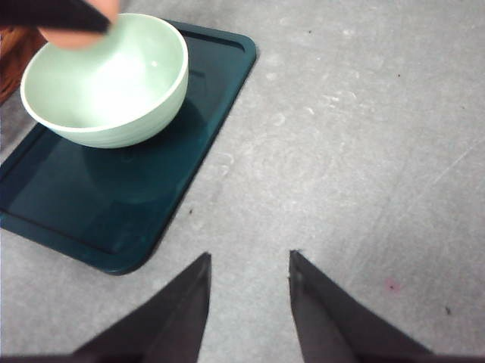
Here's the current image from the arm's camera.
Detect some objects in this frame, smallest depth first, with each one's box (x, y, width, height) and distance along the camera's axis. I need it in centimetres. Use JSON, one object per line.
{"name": "dark green tray", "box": [0, 22, 256, 253], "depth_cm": 27.4}
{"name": "brown wicker basket", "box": [0, 26, 45, 78], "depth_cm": 32.1}
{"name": "light green bowl", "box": [20, 14, 168, 134], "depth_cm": 32.8}

